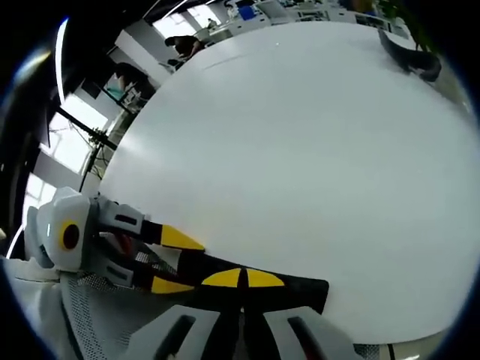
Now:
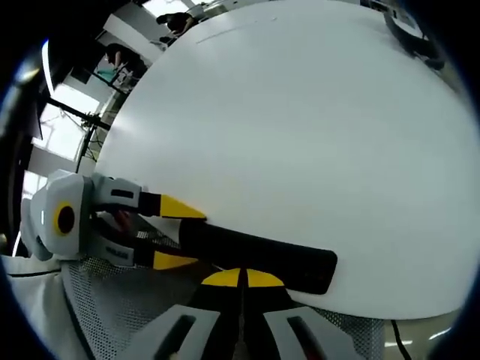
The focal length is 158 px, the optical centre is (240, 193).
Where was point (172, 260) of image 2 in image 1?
[169, 286]
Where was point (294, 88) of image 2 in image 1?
[291, 119]
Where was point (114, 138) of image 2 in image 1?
[120, 159]
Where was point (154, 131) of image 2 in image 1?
[158, 157]
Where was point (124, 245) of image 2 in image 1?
[124, 267]
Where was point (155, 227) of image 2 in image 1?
[155, 253]
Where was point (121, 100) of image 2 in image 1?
[128, 120]
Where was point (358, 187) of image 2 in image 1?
[352, 217]
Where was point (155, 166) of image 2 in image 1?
[158, 193]
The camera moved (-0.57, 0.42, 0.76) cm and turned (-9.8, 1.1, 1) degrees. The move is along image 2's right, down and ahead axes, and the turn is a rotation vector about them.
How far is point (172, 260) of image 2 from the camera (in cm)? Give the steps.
In image 1: (169, 286)
Lens distortion: too large to triangulate
Depth by eye ≈ 14.0 cm
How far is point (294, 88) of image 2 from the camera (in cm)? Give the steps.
In image 1: (291, 119)
Lens distortion: too large to triangulate
Depth by eye ≈ 15.6 cm
